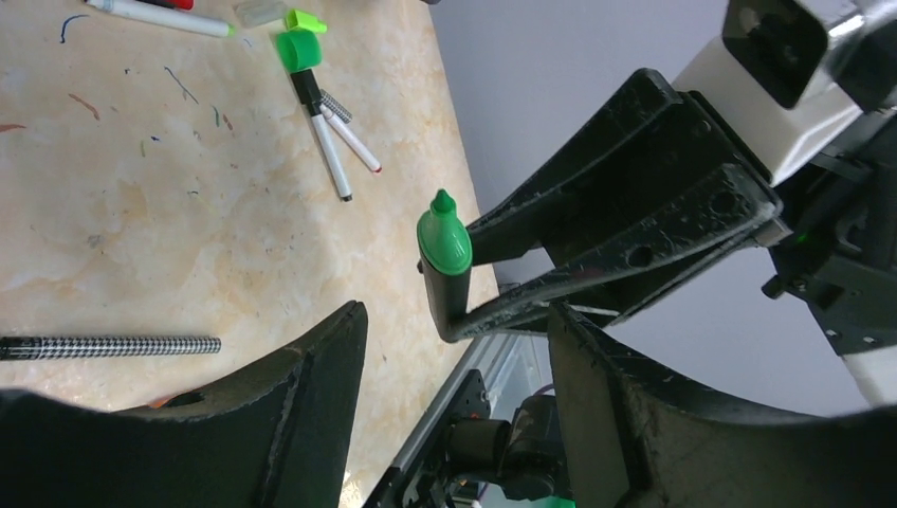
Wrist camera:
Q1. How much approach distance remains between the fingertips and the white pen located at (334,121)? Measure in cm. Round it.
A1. roughly 24 cm

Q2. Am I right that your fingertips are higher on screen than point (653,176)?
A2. no

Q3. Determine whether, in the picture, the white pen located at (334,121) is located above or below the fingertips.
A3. above

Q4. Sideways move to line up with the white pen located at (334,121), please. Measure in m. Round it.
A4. left 0.10 m

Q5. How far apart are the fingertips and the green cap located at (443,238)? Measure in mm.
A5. roughly 25 mm

